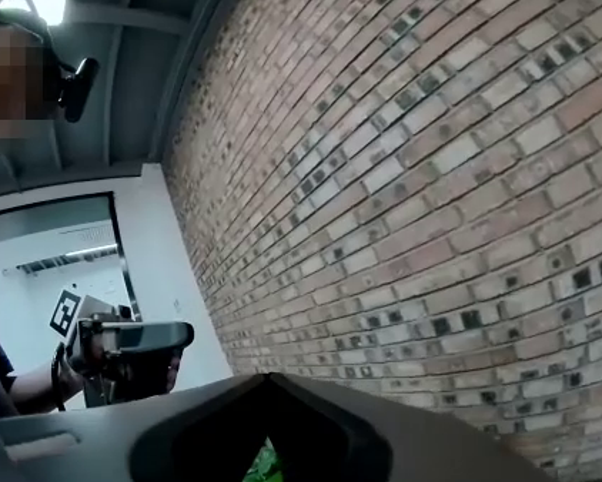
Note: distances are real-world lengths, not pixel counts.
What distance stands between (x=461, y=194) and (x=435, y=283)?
22.5 centimetres

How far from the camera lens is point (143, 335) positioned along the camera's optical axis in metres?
0.180

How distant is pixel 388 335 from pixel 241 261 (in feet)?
2.579

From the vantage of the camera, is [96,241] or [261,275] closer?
[261,275]

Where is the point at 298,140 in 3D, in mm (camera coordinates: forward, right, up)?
(750, -2, 360)

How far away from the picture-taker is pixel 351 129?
2.024 feet

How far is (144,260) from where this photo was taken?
156.2 cm

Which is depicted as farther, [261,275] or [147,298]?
[147,298]

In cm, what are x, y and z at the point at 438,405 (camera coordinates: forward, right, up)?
(50.8, 44.5, -48.7)

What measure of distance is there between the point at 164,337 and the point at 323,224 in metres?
0.609

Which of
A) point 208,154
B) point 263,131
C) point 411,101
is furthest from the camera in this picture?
point 208,154

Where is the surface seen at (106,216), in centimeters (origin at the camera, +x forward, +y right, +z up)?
(179.5, -208.4, 33.3)

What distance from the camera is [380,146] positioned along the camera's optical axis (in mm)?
572

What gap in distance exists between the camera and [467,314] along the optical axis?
46.8 cm

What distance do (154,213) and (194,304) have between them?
0.957 metres

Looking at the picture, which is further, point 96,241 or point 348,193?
point 96,241

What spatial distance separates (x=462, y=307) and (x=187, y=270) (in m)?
1.810

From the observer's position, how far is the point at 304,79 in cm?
68.8

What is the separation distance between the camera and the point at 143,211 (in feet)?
5.594

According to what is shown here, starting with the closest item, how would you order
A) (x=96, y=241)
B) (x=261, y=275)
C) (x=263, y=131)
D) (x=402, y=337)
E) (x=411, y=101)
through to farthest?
1. (x=411, y=101)
2. (x=402, y=337)
3. (x=263, y=131)
4. (x=261, y=275)
5. (x=96, y=241)

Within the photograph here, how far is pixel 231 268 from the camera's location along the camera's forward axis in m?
1.186

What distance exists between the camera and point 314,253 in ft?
2.544

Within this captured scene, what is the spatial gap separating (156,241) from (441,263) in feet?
6.600
